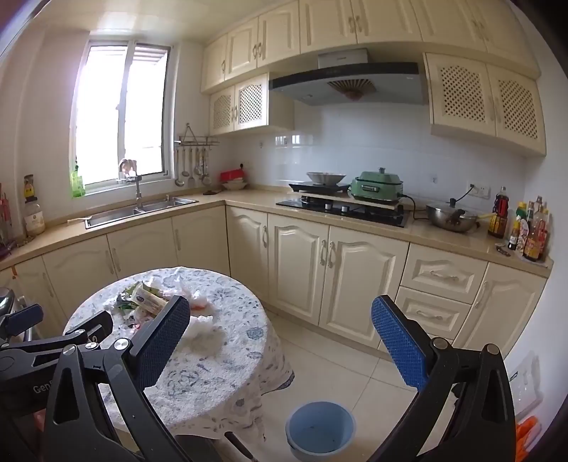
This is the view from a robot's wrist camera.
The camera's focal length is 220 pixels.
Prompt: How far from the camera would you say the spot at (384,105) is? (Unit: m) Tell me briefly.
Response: The distance from the camera to the spot at (384,105) is 1.169 metres.

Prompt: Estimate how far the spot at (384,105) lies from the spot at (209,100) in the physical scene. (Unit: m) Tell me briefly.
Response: From the spot at (209,100) to the spot at (384,105) it is 1.557 metres.

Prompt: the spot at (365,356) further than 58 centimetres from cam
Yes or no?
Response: yes

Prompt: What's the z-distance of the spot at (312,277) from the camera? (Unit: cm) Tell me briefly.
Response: The range from the camera to the spot at (312,277) is 121.8 centimetres.

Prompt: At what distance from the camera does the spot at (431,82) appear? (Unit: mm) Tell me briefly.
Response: The spot at (431,82) is at a depth of 705 millimetres.

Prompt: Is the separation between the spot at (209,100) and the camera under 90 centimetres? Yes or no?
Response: no

